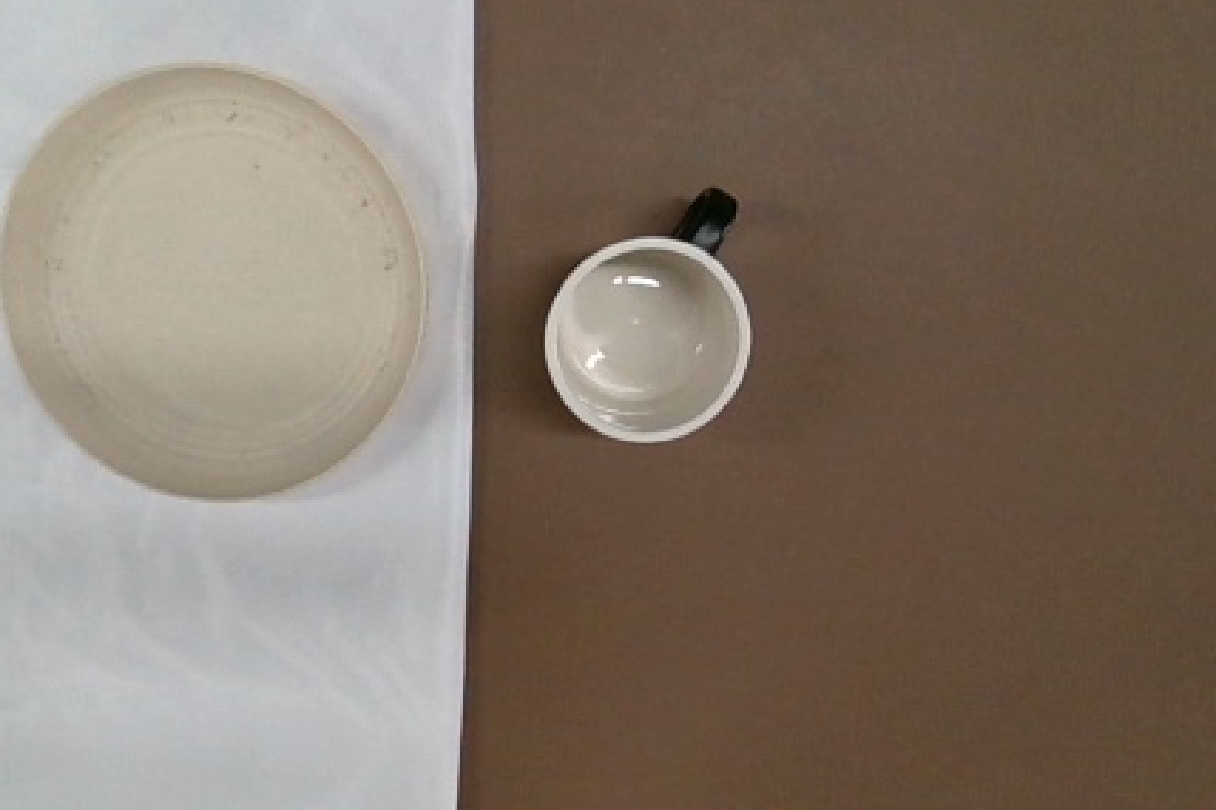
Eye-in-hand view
1. Where in the image can you see the mug? Not visible? Then just say 'null'.
<646, 339>
